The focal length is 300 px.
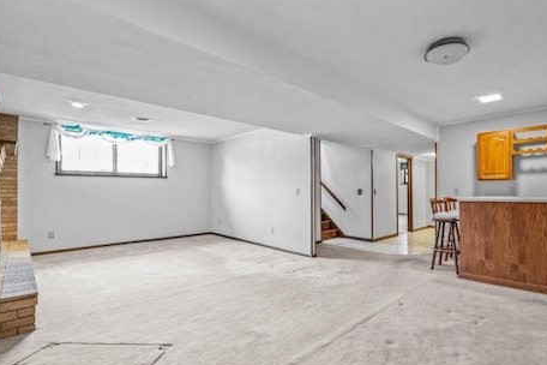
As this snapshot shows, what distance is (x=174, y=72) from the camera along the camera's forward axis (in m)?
2.71

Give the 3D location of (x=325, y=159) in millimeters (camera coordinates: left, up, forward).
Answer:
(-1395, 591, 7649)

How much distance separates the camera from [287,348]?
83.7 inches

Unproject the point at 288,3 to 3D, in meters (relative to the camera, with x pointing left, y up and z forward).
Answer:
(-0.12, 1.23, 2.14)

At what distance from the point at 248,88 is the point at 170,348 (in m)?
2.29

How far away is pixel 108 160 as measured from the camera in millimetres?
6960

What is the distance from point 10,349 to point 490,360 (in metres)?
3.39

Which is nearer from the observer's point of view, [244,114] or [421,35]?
[421,35]

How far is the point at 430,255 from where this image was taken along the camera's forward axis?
4937 millimetres

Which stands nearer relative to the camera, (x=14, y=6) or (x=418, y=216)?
(x=14, y=6)

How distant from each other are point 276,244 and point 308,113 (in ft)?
10.1

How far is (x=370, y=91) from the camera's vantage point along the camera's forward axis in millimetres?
3781

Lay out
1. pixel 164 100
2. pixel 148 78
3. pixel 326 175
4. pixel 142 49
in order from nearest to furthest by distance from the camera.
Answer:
1. pixel 142 49
2. pixel 148 78
3. pixel 164 100
4. pixel 326 175

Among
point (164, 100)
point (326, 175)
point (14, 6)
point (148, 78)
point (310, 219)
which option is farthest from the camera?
point (326, 175)

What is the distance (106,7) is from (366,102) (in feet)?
9.14

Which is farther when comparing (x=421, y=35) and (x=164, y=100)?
(x=164, y=100)

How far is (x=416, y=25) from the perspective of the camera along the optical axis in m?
2.30

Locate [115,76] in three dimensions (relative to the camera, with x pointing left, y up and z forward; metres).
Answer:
(1.32, 0.91, 2.85)

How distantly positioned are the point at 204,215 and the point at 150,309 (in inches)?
203

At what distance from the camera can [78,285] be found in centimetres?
400

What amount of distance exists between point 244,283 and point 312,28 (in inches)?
114

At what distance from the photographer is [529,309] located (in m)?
2.50

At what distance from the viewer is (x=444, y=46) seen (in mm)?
2451
